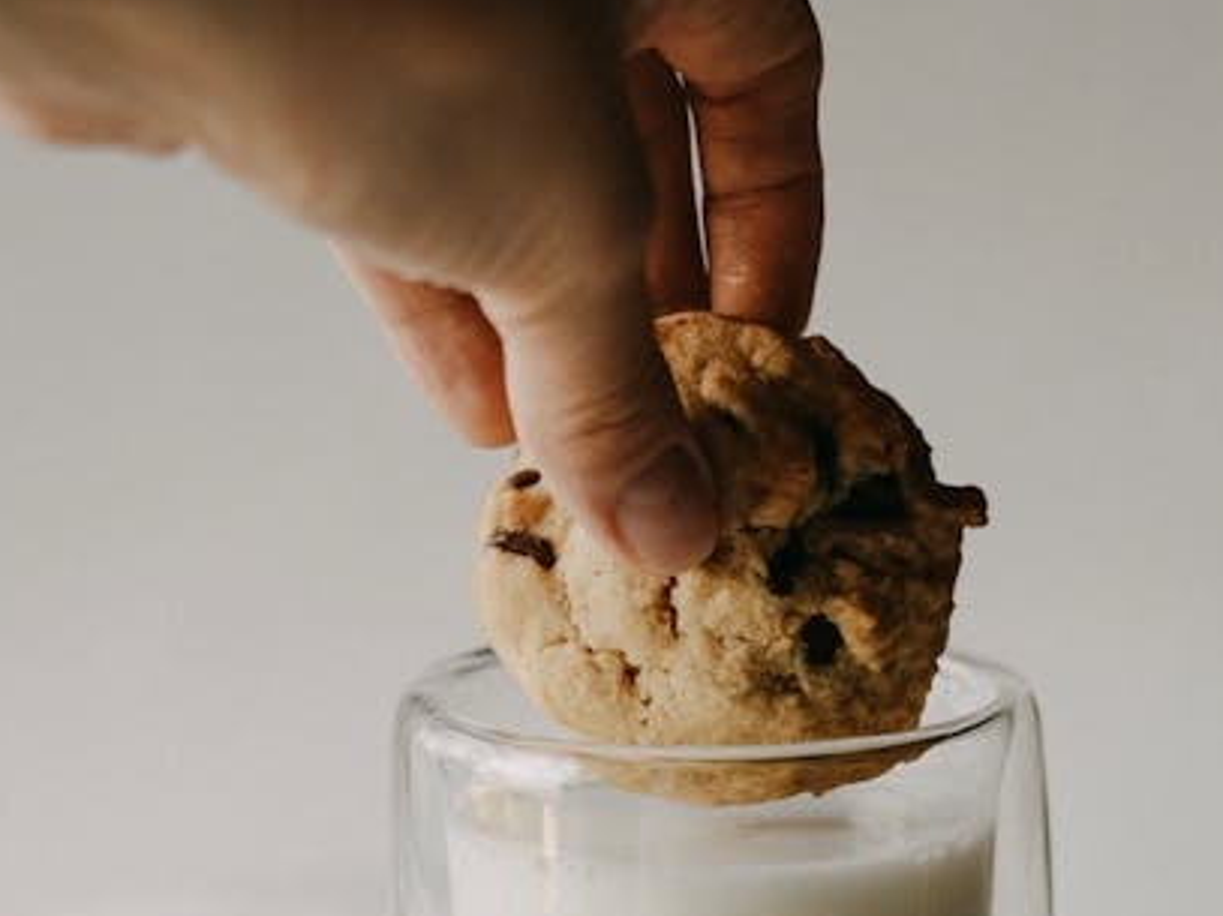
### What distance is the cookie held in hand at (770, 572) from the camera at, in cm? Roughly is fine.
Estimated at 42 cm.

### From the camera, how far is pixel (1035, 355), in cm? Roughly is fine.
Pixel (1035, 355) sits about 60 cm away.

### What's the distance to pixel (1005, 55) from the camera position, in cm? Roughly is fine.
Roughly 58 cm.

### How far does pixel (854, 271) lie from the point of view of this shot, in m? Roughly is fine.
It's roughly 0.60 m from the lens.

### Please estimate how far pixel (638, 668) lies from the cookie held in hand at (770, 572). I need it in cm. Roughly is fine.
About 2 cm apart.

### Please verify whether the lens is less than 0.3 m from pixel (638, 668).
no

